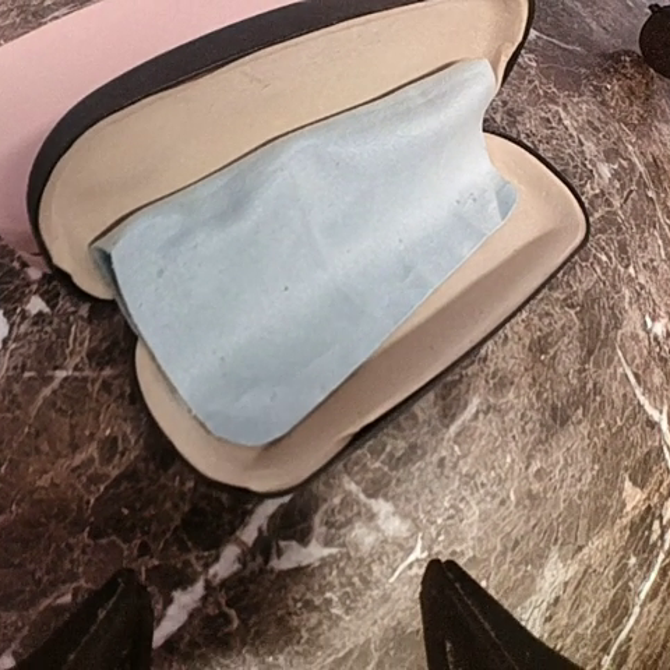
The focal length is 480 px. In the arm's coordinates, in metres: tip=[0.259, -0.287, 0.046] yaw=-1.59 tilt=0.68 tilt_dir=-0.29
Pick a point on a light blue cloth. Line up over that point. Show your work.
Light blue cloth: pixel (263, 279)
Where the gripper would land: (261, 556)
Gap right in the picture ≈ -0.002 m
Gap up in the picture ≈ 0.073 m
Picture right, in the arm's axes = (cos(yaw), sin(yaw)) = (cos(-1.59), sin(-1.59)) = (-0.019, -1.000)
Picture up, in the arm's axes = (-sin(yaw), cos(yaw)) = (1.000, -0.019)
Move = gap right × picture right + gap up × picture up = -0.002 × (-0.019, -1.000) + 0.073 × (1.000, -0.019) = (0.073, 0.001) m
New position = tip + move = (0.259, -0.287) + (0.073, 0.001) = (0.332, -0.286) m
Length of the move = √(0.073² + 0.001²) = 0.073 m
Lined up before moving (within 0.02 m)? 0.073 ≥ 0.02, so no
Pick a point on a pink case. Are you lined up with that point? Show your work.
Pink case: pixel (7, 98)
Where the gripper would land: (261, 556)
Gap right in the picture ≈ -0.076 m
Gap up in the picture ≈ 0.120 m
Picture right, in the arm's axes = (cos(yaw), sin(yaw)) = (cos(-1.59), sin(-1.59)) = (-0.019, -1.000)
Picture up, in the arm's axes = (-sin(yaw), cos(yaw)) = (1.000, -0.019)
Move = gap right × picture right + gap up × picture up = -0.076 × (-0.019, -1.000) + 0.120 × (1.000, -0.019) = (0.121, 0.074) m
New position = tip + move = (0.259, -0.287) + (0.121, 0.074) = (0.380, -0.213) m
Length of the move = √(0.121² + 0.074²) = 0.142 m
Lined up (within 0.02 m)? 0.142 ≥ 0.02, so no
